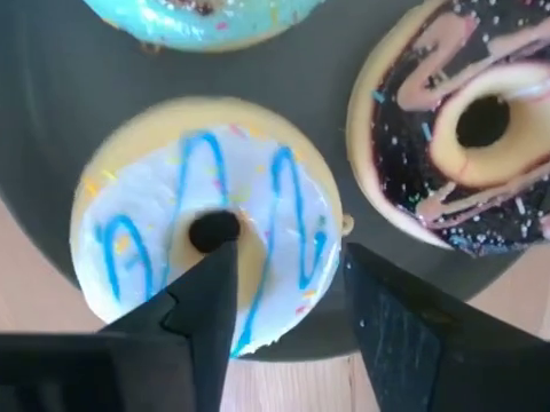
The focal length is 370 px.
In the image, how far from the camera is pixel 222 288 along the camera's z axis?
7.9 cm

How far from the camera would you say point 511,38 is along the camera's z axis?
95mm

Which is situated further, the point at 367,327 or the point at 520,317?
the point at 520,317

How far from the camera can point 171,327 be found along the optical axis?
60mm

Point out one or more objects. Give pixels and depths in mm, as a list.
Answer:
- green-iced donut (202,23): 88 mm
- cream donut (204,218): 99 mm
- chocolate donut (489,126): 113 mm
- small dark plate (18,136): 111 mm

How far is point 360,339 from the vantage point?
0.305ft

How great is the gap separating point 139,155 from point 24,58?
5.4 cm

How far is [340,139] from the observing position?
131 millimetres

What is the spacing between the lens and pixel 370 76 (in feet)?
0.355

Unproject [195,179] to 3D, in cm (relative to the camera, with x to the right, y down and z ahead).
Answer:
(-2.0, -0.7, 9.3)

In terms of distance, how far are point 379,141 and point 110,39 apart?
0.285ft

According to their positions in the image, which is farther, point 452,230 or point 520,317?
point 520,317

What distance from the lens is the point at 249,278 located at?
0.346ft

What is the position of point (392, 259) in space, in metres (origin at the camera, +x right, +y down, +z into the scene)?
(0.047, 0.021, 0.149)

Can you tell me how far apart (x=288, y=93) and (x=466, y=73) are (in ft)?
0.172

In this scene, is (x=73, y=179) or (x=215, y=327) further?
(x=73, y=179)

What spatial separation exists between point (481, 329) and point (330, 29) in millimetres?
97

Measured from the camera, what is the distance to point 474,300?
0.569 ft
